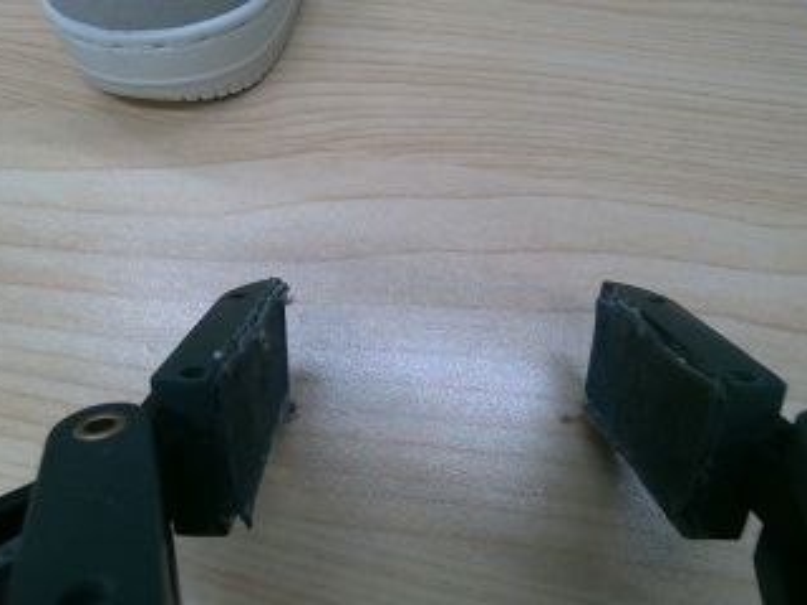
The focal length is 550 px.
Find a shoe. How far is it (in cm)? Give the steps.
Pixel: (157, 49)
Edges: (69, 50), (278, 50)
Span in pixels = 278 - 69 = 209 px
True span ≈ 5.0 cm
Distance from the camera = focal length · true span / span in pixels = 550 · 5.0 / 209 = 13.2 cm
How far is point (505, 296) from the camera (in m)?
0.12
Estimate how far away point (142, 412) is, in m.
0.06
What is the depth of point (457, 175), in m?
0.14
